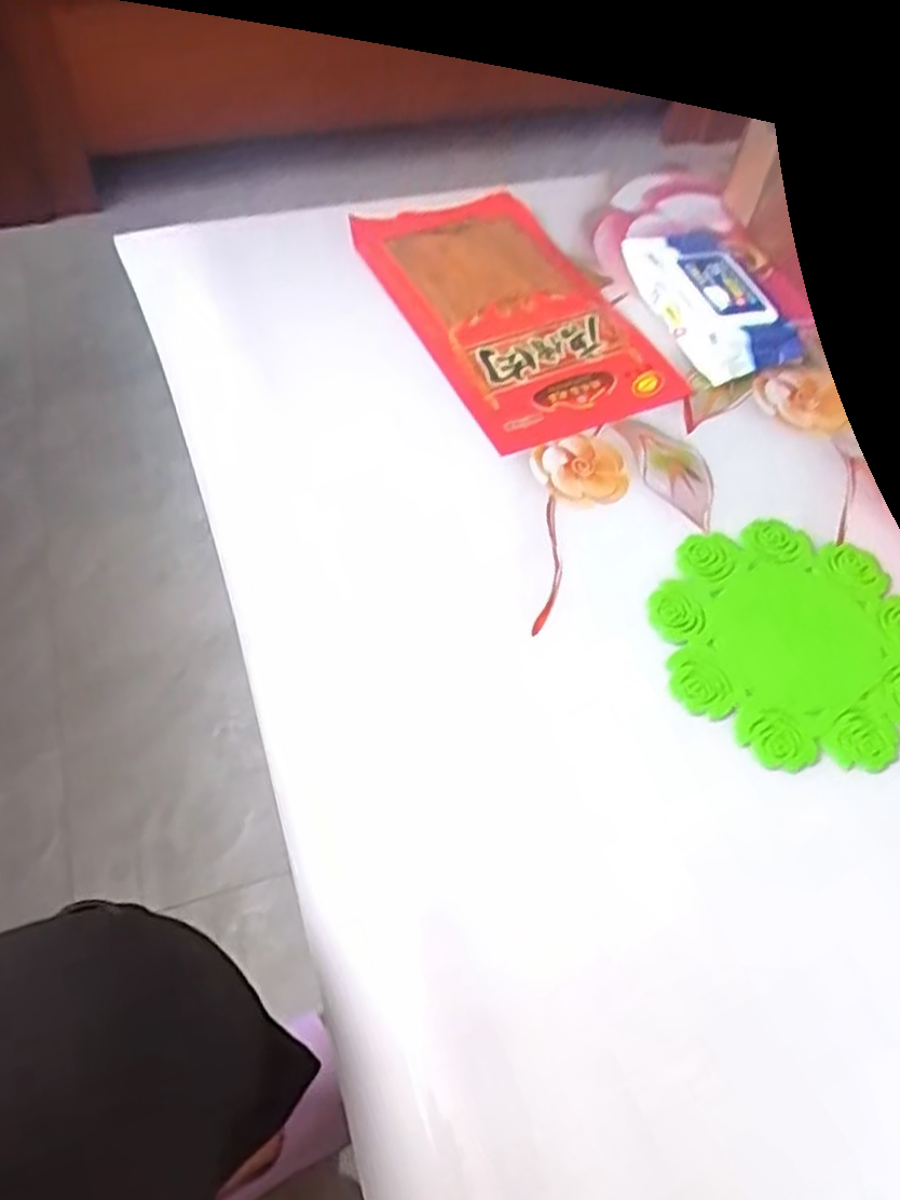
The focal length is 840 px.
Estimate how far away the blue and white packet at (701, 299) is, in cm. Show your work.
Edges: (623, 241), (801, 358)
Physical size: about 17.6 cm
Apparent size = sqrt((801 - 623)^2 + (358 - 241)^2) = 213 px
Distance = focal length * physical size / apparent size = 840 * 17.6 / 213 = 69.4 cm
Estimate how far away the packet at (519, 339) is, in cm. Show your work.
Edges: (349, 219), (688, 394)
Physical size: about 30.6 cm
Apparent size = sqrt((688 - 349)^2 + (394 - 219)^2) = 382 px
Distance = focal length * physical size / apparent size = 840 * 30.6 / 382 = 67.3 cm
